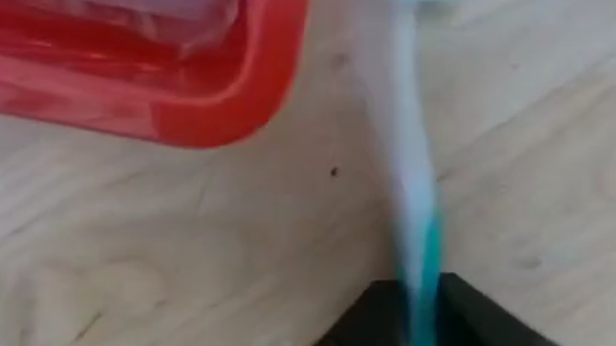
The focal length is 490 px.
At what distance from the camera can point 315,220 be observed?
93 millimetres

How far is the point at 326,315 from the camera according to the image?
0.096 meters

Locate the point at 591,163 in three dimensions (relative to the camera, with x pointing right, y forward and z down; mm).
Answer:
(57, 92, -2)

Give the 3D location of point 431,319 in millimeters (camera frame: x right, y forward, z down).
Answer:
(25, 94, 29)

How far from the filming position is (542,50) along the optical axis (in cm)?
8.9

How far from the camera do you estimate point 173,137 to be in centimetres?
9.1

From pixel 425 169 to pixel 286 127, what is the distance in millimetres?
27

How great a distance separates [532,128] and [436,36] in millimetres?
26

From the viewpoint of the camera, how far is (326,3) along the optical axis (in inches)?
3.49

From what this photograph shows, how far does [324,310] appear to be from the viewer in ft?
0.313

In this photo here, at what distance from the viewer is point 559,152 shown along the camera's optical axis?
9.2 cm

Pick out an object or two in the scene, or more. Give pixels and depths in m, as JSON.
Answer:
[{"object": "toothbrush", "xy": [413, 230], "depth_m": 0.092}]

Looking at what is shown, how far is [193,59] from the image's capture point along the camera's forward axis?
93mm

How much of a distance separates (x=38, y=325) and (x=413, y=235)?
7.5 centimetres

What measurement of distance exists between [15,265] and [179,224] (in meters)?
0.032
